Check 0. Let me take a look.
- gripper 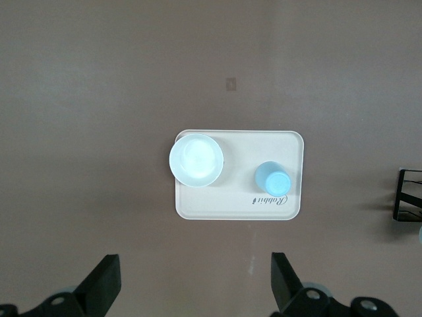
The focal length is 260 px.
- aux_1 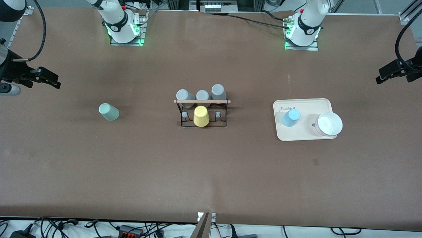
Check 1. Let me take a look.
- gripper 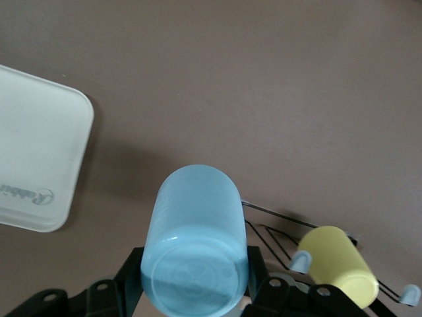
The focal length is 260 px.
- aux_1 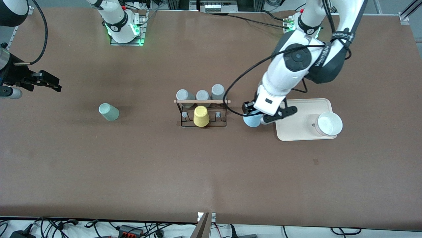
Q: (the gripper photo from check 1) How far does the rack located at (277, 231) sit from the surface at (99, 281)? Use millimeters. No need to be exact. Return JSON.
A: {"value_mm": 367}
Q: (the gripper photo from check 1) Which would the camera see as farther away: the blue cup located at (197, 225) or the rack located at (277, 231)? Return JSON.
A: {"value": "rack"}
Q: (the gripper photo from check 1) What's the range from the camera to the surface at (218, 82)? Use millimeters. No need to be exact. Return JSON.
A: {"value_mm": 390}
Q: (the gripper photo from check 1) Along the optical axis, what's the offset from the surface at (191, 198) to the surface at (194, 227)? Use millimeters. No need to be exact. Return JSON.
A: {"value_mm": -27}
